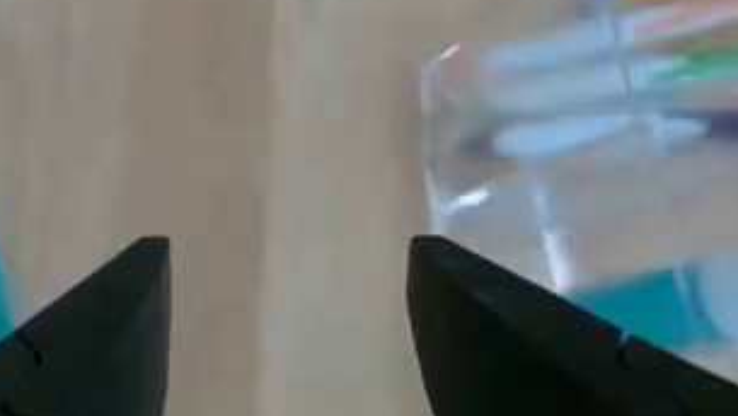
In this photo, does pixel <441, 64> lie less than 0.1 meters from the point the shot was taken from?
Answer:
no
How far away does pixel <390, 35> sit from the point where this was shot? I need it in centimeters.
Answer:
Maybe 28.1 centimeters.
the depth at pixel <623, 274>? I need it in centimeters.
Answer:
It's roughly 32.5 centimeters from the lens.
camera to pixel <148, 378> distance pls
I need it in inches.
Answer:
The depth is 3.4 inches.
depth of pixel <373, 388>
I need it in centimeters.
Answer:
Maybe 23.1 centimeters.
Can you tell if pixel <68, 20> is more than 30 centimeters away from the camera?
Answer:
no
